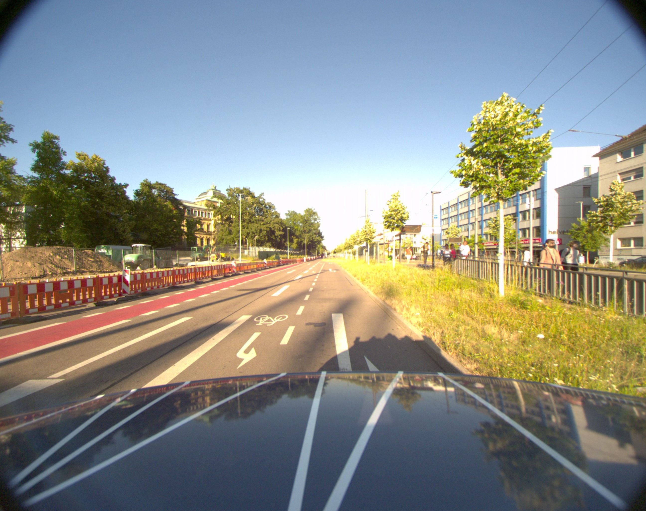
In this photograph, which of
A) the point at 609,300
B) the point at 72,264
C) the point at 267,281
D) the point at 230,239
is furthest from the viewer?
the point at 230,239

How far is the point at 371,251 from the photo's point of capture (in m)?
31.5

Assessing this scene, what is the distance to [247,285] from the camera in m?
14.0

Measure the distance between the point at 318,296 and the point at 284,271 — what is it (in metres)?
15.3

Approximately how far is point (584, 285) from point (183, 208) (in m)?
80.8

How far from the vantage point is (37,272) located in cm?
1423

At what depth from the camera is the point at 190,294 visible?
11114mm

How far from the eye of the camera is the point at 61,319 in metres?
6.99

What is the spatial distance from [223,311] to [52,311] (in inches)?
209

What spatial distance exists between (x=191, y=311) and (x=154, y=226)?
1709 inches

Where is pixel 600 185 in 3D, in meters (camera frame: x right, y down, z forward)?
(37.53, -9.89, 30.85)

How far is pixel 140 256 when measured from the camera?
75.5 ft

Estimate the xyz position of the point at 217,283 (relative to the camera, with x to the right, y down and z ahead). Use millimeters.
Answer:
(-7373, 1722, 15623)

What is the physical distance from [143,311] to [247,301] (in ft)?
11.1

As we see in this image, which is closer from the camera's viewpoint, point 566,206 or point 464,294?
point 464,294

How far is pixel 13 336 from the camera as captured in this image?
5489mm

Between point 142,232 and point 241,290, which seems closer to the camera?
point 241,290

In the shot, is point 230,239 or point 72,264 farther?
point 230,239

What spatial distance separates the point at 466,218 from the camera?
61.1 meters

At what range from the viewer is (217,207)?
67.6m

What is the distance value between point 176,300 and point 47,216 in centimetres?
3691

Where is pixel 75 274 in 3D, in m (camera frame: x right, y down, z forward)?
(-17.49, 1.15, 15.96)

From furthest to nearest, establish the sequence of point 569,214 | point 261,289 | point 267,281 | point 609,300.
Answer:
point 569,214
point 267,281
point 261,289
point 609,300
